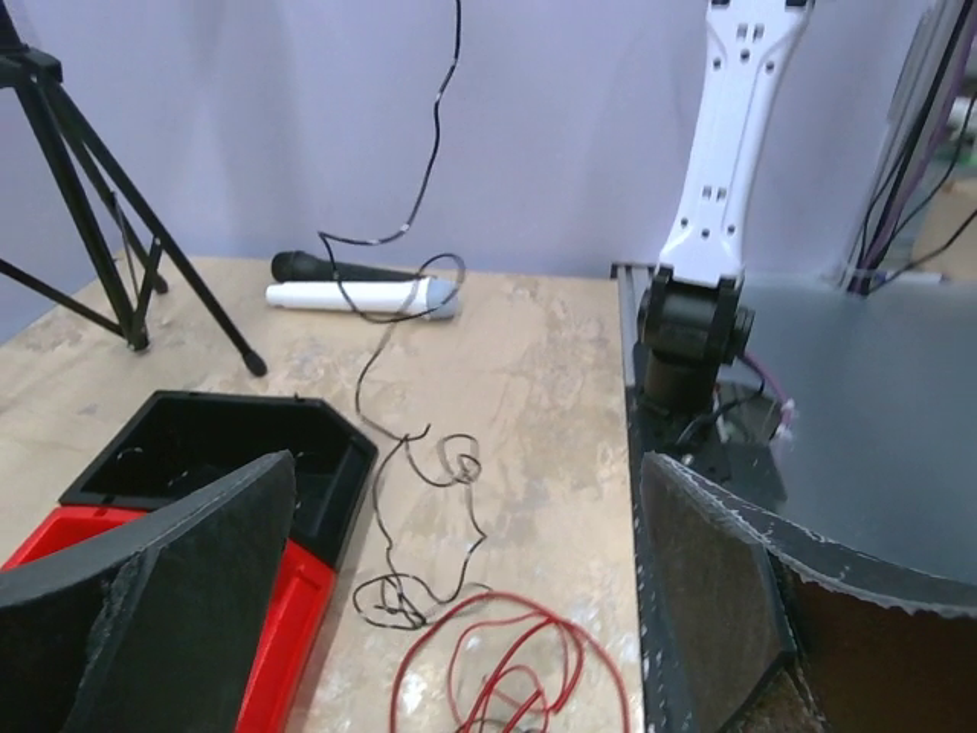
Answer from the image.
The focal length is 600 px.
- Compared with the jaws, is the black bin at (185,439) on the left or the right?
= left
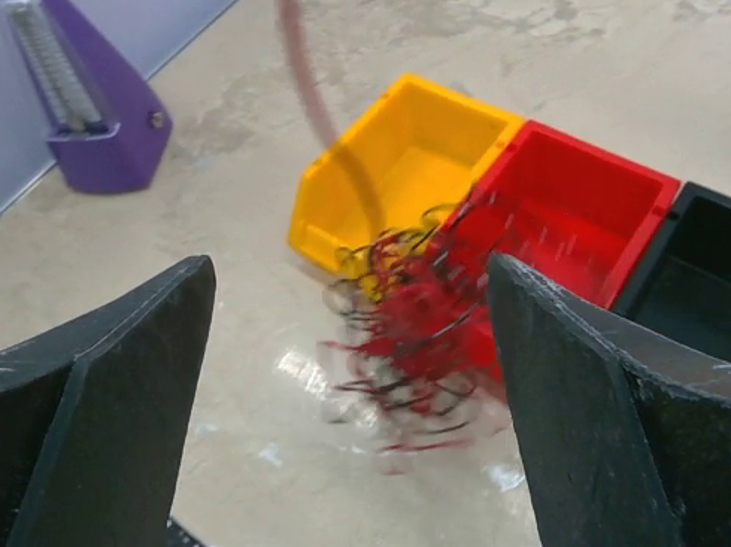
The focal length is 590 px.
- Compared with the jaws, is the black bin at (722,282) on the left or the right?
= right
